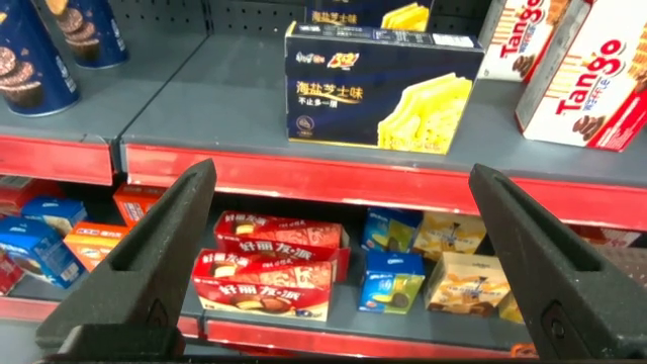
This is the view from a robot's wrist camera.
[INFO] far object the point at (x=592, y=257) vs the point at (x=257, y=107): The point at (x=257, y=107).
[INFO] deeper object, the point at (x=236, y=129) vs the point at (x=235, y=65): The point at (x=235, y=65).
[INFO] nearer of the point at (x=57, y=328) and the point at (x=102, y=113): The point at (x=57, y=328).
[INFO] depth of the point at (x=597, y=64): 10.5in.
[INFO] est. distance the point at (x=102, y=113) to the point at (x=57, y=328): 12.6in.
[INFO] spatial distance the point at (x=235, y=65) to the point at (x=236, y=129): 5.3in.
